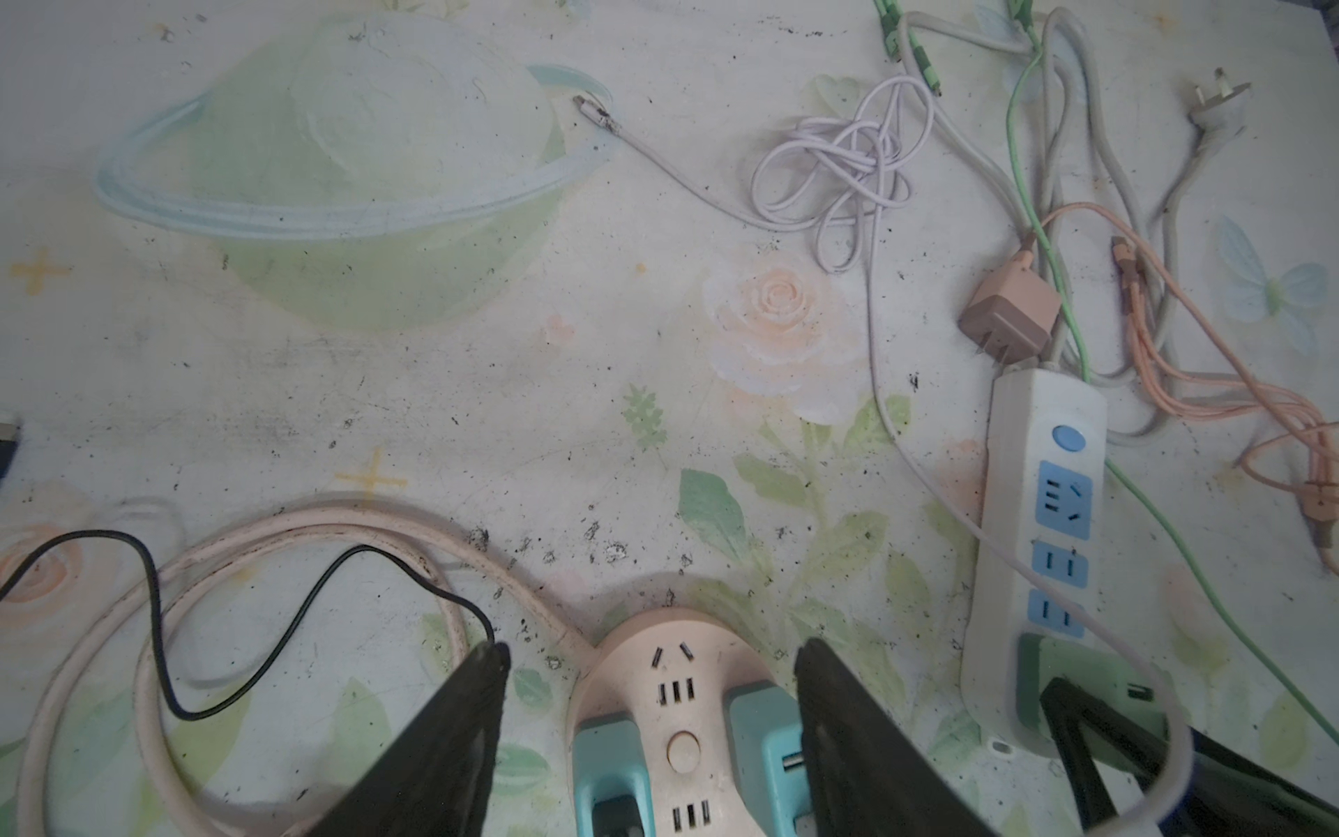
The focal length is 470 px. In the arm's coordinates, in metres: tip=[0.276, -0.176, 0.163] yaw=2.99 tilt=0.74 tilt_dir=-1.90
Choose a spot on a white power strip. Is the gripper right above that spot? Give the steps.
White power strip: pixel (1048, 413)
Spot straight below the gripper: (601, 591)
Error right in the image ≈ 0.251 m
Error up in the image ≈ 0.086 m
Image right, in the arm's axes = (cos(yaw), sin(yaw)) = (cos(2.99), sin(2.99)) = (-0.989, 0.151)
Image up, in the arm's axes = (-sin(yaw), cos(yaw)) = (-0.151, -0.989)
Move = error right · image right + error up · image up = 0.251 · (-0.989, 0.151) + 0.086 · (-0.151, -0.989) = (-0.261, -0.047) m
New position = tip + move = (0.276, -0.176) + (-0.261, -0.047) = (0.015, -0.223) m
Distance to move = √((-0.261)² + (-0.047)²) = 0.265 m
Lined up (within 0.02 m)? 0.265 ≥ 0.02, so no
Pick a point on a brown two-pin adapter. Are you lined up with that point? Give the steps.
Brown two-pin adapter: pixel (1006, 321)
Spot straight below the gripper: (601, 591)
Error right in the image ≈ 0.237 m
Error up in the image ≈ 0.139 m
Image right, in the arm's axes = (cos(yaw), sin(yaw)) = (cos(2.99), sin(2.99)) = (-0.989, 0.151)
Image up, in the arm's axes = (-sin(yaw), cos(yaw)) = (-0.151, -0.989)
Move = error right · image right + error up · image up = 0.237 · (-0.989, 0.151) + 0.139 · (-0.151, -0.989) = (-0.255, -0.102) m
New position = tip + move = (0.276, -0.176) + (-0.255, -0.102) = (0.021, -0.278) m
Distance to move = √((-0.255)² + (-0.102)²) = 0.275 m
Lined up (within 0.02 m)? 0.275 ≥ 0.02, so no
